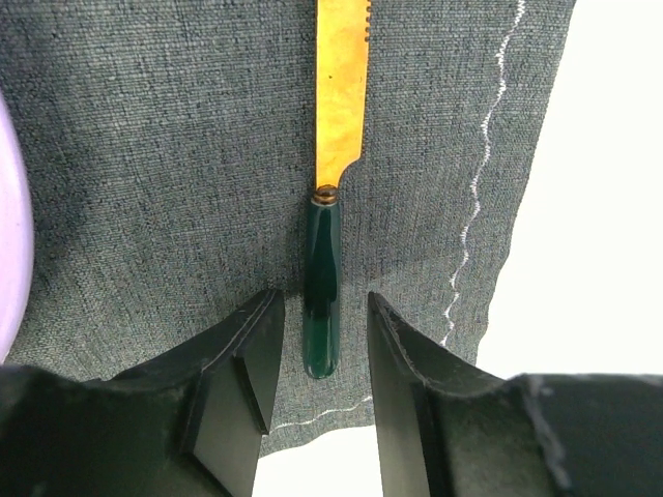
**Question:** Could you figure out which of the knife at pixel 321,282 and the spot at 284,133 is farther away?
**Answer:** knife at pixel 321,282

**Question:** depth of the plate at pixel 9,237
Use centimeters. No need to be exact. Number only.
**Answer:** 9

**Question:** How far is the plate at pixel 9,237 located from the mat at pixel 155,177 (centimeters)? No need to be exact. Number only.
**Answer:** 4

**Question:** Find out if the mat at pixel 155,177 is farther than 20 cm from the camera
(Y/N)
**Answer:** N

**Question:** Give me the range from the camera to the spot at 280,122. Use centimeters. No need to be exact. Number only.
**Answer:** 12

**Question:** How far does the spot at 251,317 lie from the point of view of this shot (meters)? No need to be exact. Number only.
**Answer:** 0.11

